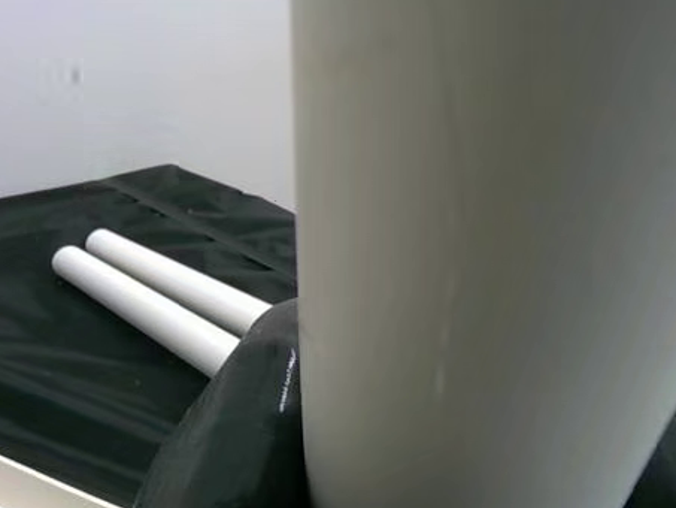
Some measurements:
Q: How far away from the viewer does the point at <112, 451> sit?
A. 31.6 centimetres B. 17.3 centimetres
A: A. 31.6 centimetres
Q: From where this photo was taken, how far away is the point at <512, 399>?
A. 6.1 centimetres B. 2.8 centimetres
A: A. 6.1 centimetres
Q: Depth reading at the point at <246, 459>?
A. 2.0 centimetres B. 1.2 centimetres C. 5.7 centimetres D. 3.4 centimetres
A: C. 5.7 centimetres
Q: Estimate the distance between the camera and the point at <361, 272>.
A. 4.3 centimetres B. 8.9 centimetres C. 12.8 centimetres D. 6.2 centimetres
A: D. 6.2 centimetres
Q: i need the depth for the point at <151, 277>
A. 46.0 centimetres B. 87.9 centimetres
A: A. 46.0 centimetres
